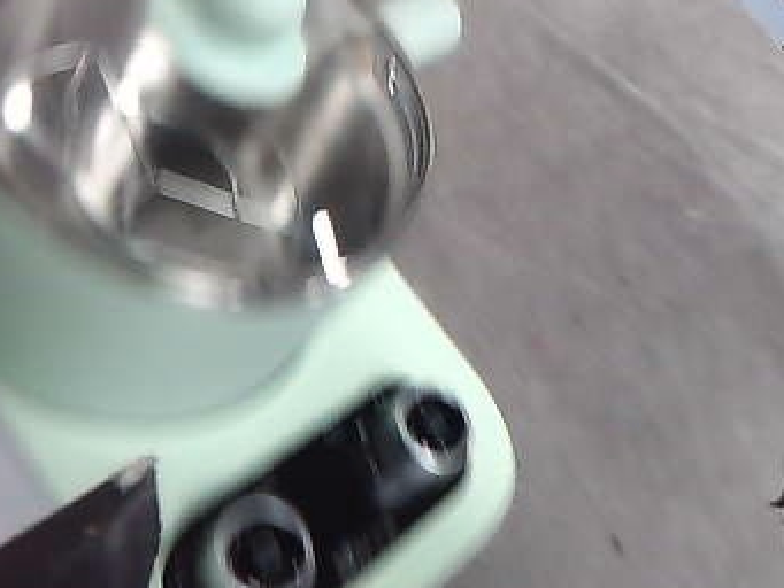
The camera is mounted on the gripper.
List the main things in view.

shiny metal container, pale green base, black panel with two knobs, grey surface

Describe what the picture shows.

A blurry close-up from above shows a shiny metal container on a pale green appliance with two round knobs on a black panel, next to a grey surface.

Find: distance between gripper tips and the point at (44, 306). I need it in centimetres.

around 21.1 cm

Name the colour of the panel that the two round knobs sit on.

black

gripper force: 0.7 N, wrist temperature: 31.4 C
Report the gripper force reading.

The gripper force is 0.7 N.

